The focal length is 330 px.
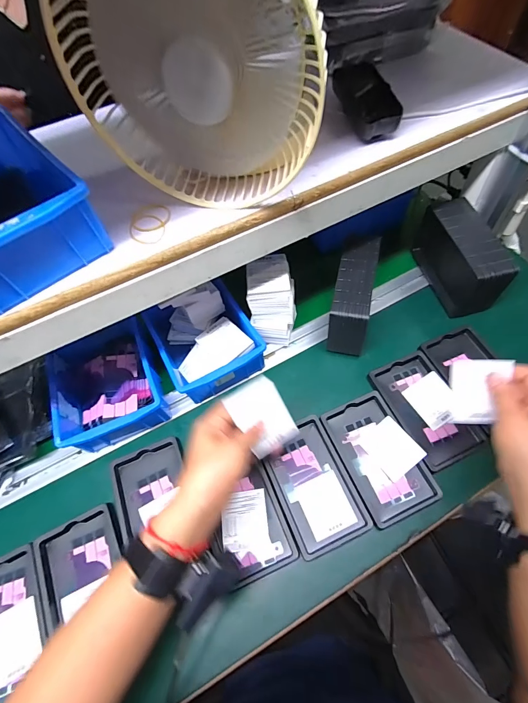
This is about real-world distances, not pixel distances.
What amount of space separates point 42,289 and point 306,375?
34.9 cm

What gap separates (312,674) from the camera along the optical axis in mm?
375

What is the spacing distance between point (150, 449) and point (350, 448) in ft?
0.892

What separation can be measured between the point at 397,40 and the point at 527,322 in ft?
1.552

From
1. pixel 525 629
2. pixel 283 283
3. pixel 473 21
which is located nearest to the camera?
pixel 525 629

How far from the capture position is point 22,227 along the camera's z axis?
0.270m

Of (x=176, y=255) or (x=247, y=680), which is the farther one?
(x=247, y=680)

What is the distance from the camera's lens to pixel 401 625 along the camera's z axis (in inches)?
27.52

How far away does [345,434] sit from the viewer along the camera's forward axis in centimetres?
44.4

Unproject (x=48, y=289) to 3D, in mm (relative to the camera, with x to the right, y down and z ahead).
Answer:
(-191, -53, 318)

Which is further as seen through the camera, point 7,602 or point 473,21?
point 473,21

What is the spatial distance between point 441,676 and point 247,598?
1.937ft

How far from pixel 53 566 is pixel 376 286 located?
61.2cm

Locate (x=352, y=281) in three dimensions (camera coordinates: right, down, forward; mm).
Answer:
(126, -95, 462)

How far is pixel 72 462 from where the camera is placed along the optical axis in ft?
1.567

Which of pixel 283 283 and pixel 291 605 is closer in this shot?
pixel 291 605

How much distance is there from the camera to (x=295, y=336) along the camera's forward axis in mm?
537

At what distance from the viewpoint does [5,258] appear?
10.96 inches

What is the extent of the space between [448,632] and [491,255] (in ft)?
2.435

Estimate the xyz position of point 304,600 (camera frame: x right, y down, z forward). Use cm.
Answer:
(4.7, 28.5, 35.1)

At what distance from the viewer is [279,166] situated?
343 mm

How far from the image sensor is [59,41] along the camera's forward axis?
0.267 meters

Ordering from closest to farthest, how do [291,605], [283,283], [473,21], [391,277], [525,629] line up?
1. [525,629]
2. [291,605]
3. [283,283]
4. [391,277]
5. [473,21]
